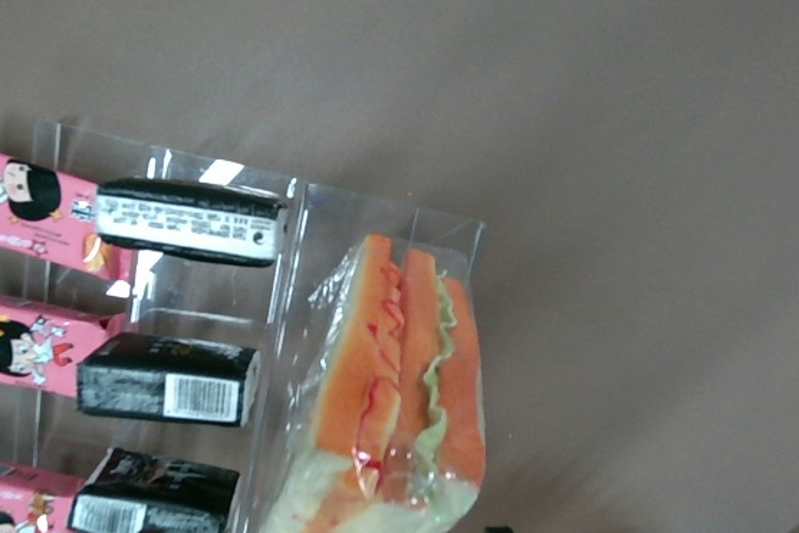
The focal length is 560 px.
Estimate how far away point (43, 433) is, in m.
0.400
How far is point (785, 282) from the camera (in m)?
0.401
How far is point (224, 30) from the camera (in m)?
0.338
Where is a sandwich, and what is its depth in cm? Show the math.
Pixel: (382, 476)
Edges: (315, 393), (482, 447)
Apparent size = sqrt((482 - 315)^2 + (447 - 393)^2) = 176 px
Physical size ≈ 4.7 cm
Distance = focal length * physical size / apparent size = 560 * 4.7 / 176 = 15.0 cm
